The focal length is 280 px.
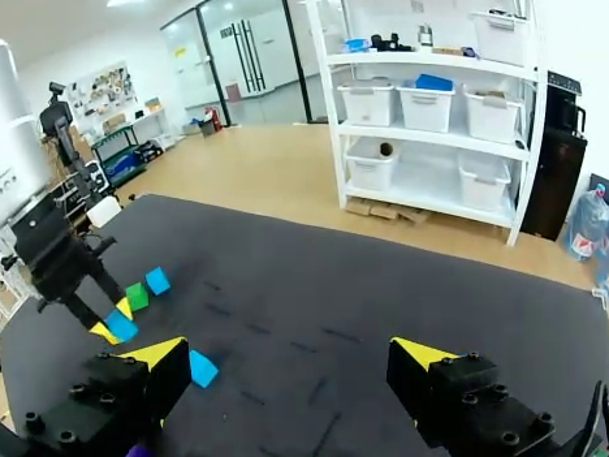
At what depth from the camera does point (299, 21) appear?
2.59m

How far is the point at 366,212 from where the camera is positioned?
5.662ft

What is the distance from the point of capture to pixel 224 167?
279.3cm

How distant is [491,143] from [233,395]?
1.42 m

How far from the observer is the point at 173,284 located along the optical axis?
1.403ft

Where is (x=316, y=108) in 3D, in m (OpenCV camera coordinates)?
(0.165, -1.559, 3.339)

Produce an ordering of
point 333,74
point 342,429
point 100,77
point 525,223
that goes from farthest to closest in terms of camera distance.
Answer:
point 100,77
point 333,74
point 525,223
point 342,429

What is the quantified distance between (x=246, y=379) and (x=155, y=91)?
4550 mm

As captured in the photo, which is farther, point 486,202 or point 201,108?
point 201,108

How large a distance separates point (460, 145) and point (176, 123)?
424.0 centimetres

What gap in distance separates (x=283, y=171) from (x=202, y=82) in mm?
2593

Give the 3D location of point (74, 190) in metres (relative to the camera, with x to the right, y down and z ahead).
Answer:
(-2.687, -0.499, 2.382)

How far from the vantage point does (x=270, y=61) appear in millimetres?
3138

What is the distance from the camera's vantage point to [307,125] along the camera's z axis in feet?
11.34

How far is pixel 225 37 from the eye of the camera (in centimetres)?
305.3

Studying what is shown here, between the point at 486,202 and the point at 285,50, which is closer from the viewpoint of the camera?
the point at 486,202

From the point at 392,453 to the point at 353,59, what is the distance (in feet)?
4.99

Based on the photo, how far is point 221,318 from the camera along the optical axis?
1.175 ft

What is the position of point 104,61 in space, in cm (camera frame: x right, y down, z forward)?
(-278.9, -244.2, 258.4)

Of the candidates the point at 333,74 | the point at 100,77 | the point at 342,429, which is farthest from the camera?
the point at 100,77

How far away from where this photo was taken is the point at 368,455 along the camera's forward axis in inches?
7.49

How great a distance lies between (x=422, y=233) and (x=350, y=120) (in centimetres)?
76.0
